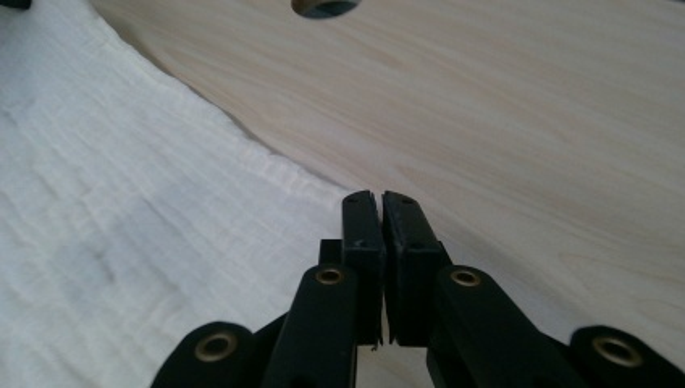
What distance separates point (162, 251) from the camera?
Roughly 157mm from the viewpoint.
distance from camera to point (650, 62)?
165mm, roughly.
Could you estimate how far point (162, 115) is from the camera?
Around 198mm.
Please tell me the depth of point (328, 256) as seen from the camera.
That's 88mm.
How far is point (637, 168) from point (162, 115)?
232mm or so.
Looking at this photo, what's the depth of point (637, 168)?
I'd estimate 142mm.
Distance of point (162, 251) relative to point (650, 62)?
~244mm
